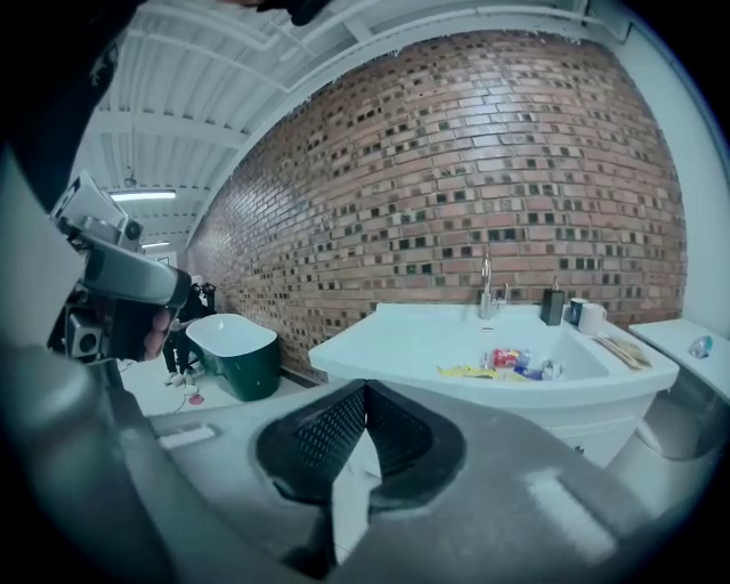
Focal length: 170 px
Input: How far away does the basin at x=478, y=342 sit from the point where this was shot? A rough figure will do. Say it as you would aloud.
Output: Five hundred fifty-six millimetres.
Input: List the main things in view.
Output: A brick wall, a white sink with a tap, a dark bottle, cups, colourful packets, a green bathtub, ceiling lights and gripper jaws are in view.
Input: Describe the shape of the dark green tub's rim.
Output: The rim is a rounded oval.
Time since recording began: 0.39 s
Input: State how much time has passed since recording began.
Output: 0.39 s
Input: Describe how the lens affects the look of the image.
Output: The wide fisheye lens bends straight lines into curves and leaves the corners dark.
